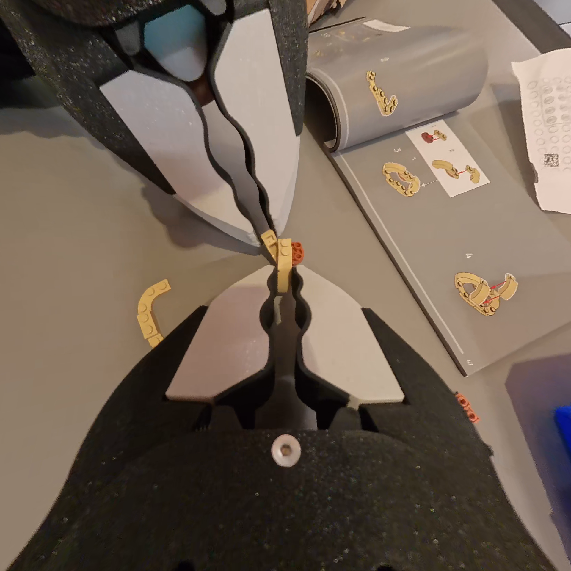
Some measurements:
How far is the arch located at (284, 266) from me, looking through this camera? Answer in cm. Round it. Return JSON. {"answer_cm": 13}
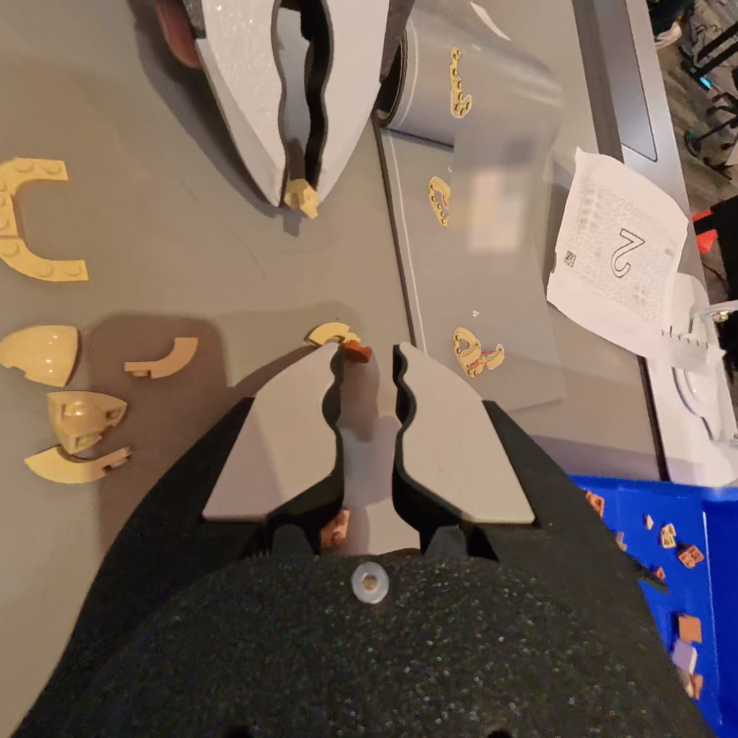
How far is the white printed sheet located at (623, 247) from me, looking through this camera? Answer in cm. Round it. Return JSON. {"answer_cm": 28}
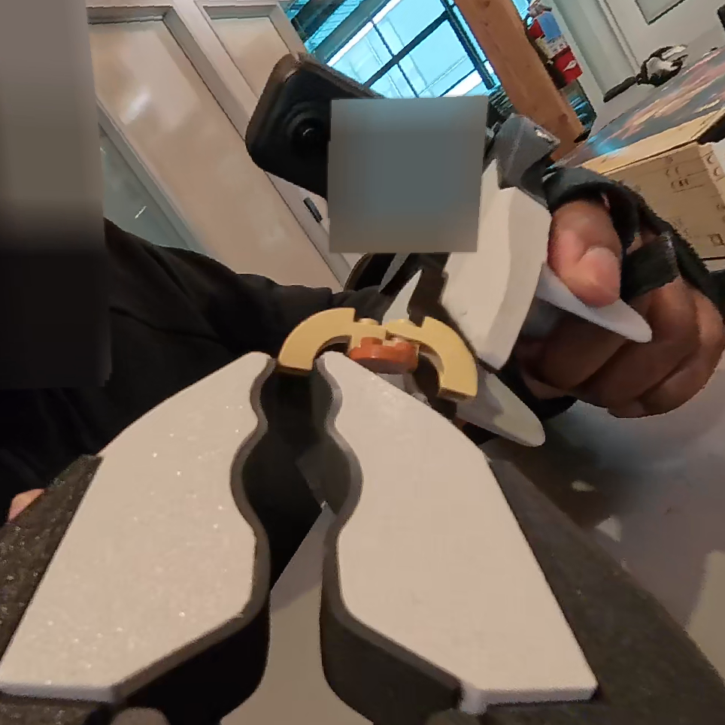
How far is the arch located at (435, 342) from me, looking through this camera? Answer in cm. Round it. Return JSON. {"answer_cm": 14}
